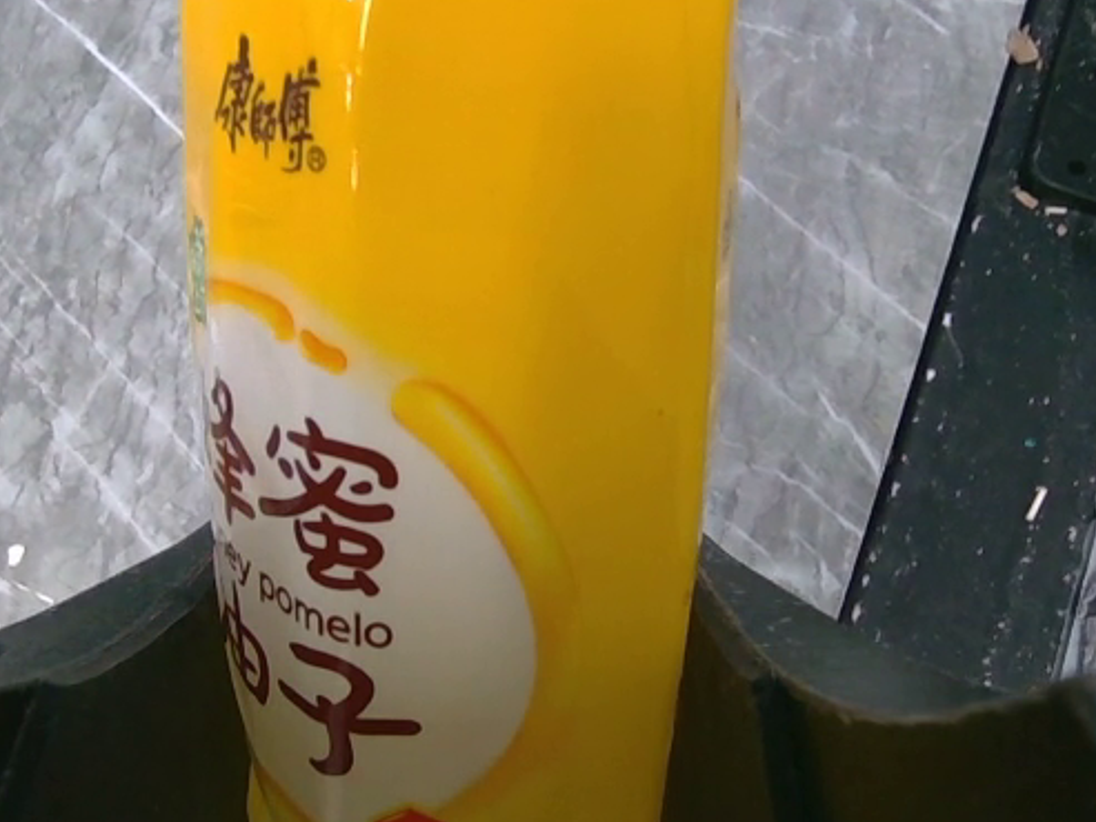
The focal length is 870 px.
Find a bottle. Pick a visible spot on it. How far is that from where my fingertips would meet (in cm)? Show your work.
Where the fingertips would meet: pixel (469, 502), depth ≈ 14.9 cm
Bottle: pixel (465, 109), depth ≈ 5.7 cm
Forward = object depth - fingertip depth = 5.7 - 14.9 = -9.2 cm
Right of the fingertips ≈ 0.3 cm
Down from the fingertips ≈ -3.7 cm
Total distance = sqrt(forward^2 + right^2 + down^2) = sqrt((-9.2)^2 + 0.3^2 + (-3.7)^2) = 9.9 cm
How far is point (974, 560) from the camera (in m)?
0.270
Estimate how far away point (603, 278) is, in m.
0.063
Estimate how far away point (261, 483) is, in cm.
7.2
